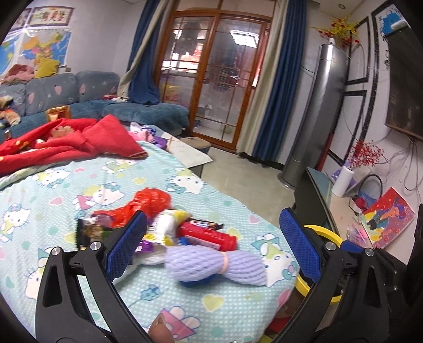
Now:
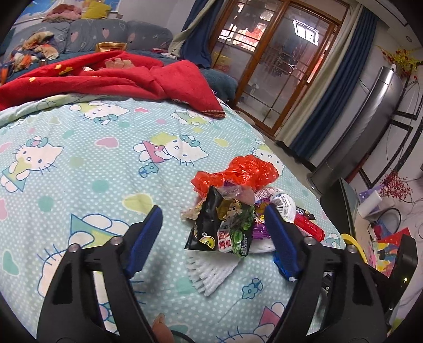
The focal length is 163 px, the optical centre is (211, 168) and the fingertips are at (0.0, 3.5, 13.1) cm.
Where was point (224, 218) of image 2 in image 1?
[92, 237]
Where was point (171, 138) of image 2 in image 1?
[97, 189]
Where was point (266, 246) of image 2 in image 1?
[154, 258]
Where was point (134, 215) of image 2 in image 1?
[70, 245]
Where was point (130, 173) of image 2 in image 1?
[69, 219]
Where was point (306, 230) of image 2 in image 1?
[208, 240]
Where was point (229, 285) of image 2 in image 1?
[129, 289]
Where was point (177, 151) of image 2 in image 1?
[100, 198]
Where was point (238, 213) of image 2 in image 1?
[100, 233]
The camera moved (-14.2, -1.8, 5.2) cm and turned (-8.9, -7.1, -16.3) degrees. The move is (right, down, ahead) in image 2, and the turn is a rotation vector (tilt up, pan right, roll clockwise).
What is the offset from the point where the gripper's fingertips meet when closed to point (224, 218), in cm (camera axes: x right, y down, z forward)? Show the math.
Same point in image 1: (92, 237)
Lens distortion: too large to triangulate
Estimated depth ≈ 11.1 cm
Right of the camera ≈ 0.9 cm
Down from the camera ≈ 3.6 cm
From the fingertips = (right, down, depth) − fingertips = (0.9, 3.6, 11.1) − (0.0, 3.5, 13.1) = (0.9, 0.1, -2.0) cm
Is that point where the fingertips would close? yes
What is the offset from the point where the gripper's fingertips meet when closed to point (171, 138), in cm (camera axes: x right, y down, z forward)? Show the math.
Same point in image 1: (97, 189)
Lens distortion: too large to triangulate
Estimated depth ≈ 27.1 cm
Right of the camera ≈ -6.8 cm
Down from the camera ≈ -5.0 cm
From the fingertips = (right, down, depth) − fingertips = (-6.8, -5.0, 27.1) − (0.0, 3.5, 13.1) = (-6.8, -8.5, 14.0) cm
Is that point where the fingertips would close? no
